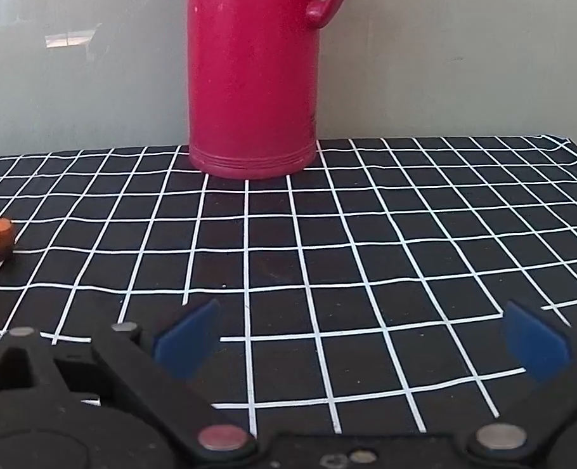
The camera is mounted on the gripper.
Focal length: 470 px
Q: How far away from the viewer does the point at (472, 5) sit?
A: 46.5 cm
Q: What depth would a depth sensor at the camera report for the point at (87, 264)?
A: 30.4 cm
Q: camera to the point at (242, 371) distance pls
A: 23.0 cm
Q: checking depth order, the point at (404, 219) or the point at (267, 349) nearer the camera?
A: the point at (267, 349)
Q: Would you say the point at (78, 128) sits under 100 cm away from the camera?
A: yep
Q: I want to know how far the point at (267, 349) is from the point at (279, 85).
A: 24.0 cm
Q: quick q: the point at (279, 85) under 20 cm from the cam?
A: nope
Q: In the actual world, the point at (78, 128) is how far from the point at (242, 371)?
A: 40.0 cm
